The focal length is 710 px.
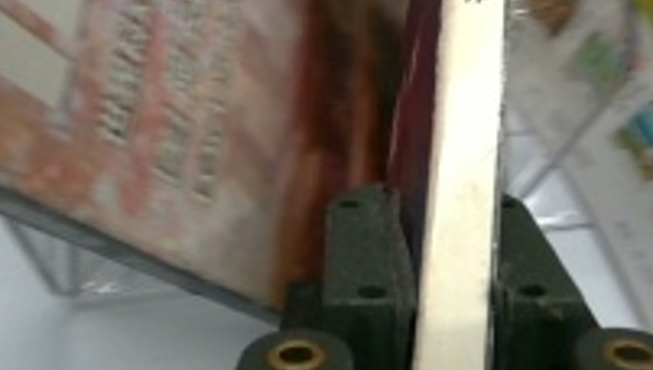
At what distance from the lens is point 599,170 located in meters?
0.270

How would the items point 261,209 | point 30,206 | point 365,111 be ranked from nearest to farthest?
1. point 30,206
2. point 261,209
3. point 365,111

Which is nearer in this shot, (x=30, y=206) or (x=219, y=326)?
(x=30, y=206)

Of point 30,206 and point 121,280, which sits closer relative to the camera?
point 30,206

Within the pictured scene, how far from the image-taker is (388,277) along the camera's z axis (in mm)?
83

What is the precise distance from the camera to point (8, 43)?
6.7 cm

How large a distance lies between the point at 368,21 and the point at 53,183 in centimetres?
10.4

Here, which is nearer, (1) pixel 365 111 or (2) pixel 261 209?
(2) pixel 261 209

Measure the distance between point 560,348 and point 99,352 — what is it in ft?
0.643

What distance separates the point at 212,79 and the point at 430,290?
43 mm

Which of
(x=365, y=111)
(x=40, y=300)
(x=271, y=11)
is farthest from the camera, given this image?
(x=40, y=300)

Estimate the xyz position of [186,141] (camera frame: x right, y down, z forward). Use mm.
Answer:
(-18, -6, 91)

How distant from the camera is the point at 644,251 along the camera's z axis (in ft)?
0.842

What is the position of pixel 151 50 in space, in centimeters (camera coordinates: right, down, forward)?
(-2.1, -1.6, 8.7)

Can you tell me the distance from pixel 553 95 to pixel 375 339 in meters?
0.229

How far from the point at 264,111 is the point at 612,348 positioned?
63 mm

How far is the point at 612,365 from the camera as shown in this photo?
0.220 ft

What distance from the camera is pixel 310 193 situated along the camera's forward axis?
0.102m

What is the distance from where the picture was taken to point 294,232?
0.096 metres

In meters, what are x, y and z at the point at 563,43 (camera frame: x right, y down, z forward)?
(0.093, -0.055, 0.271)

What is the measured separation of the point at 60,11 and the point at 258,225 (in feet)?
0.110

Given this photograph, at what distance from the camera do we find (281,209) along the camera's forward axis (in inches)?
3.69

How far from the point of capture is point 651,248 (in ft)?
0.828
